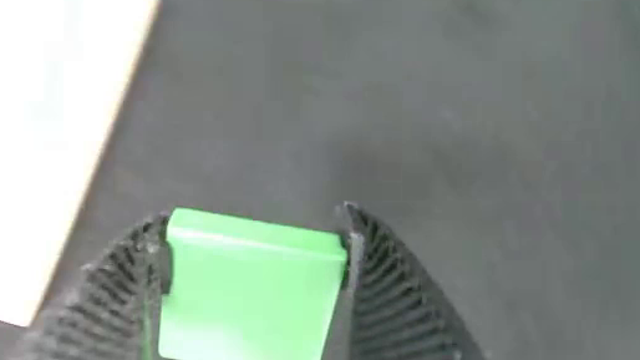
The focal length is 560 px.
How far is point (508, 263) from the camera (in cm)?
20.9
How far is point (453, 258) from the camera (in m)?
0.21
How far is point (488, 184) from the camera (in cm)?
19.7
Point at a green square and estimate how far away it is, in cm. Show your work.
Pixel: (248, 307)
Edges: (171, 282), (332, 309)
Size in the image = sqrt((332 - 171)**2 + (309 - 282)**2) = 163 px
Actual size ~ 3.6 cm
Depth = focal length * actual size / size in the image = 560 * 3.6 / 163 = 12.4 cm
